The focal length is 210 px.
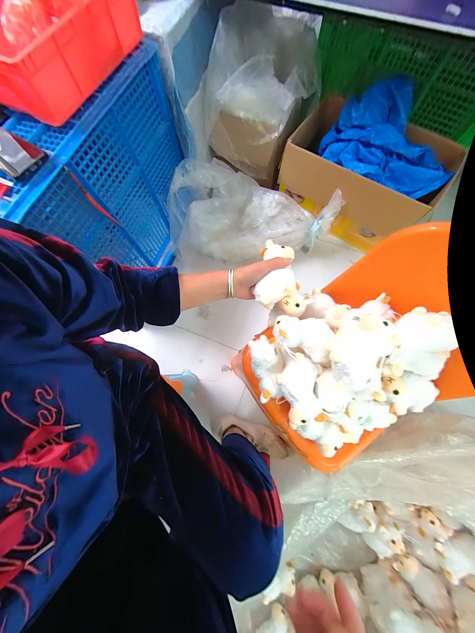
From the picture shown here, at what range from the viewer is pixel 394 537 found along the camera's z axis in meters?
0.54

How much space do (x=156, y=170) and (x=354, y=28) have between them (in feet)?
2.41

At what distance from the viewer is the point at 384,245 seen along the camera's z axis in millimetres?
356

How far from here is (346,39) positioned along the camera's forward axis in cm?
66.6

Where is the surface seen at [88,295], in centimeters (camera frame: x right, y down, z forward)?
(-18.9, -2.7, 26.7)

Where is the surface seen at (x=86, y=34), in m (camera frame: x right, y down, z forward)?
(-0.283, -0.529, 0.394)

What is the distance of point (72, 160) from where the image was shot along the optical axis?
17.39 inches

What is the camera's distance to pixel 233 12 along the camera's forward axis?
25.49 inches

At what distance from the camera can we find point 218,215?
782 millimetres

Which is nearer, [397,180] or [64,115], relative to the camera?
[64,115]

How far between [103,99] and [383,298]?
720 millimetres

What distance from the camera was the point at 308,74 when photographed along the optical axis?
0.71 m

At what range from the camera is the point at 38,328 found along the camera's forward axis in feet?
0.65

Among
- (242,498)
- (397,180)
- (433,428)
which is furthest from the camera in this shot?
(397,180)

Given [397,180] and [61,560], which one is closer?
[61,560]

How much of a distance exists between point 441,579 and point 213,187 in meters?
1.29

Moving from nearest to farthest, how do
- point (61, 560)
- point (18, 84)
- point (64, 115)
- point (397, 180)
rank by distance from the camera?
point (61, 560) < point (18, 84) < point (64, 115) < point (397, 180)

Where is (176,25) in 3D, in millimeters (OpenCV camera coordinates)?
(-156, -746, 537)

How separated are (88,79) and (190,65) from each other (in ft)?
1.31

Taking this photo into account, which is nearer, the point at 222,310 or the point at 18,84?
the point at 18,84

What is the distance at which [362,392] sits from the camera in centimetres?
35.7

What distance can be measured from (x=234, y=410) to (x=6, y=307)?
0.71 meters

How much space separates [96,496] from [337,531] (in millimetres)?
748
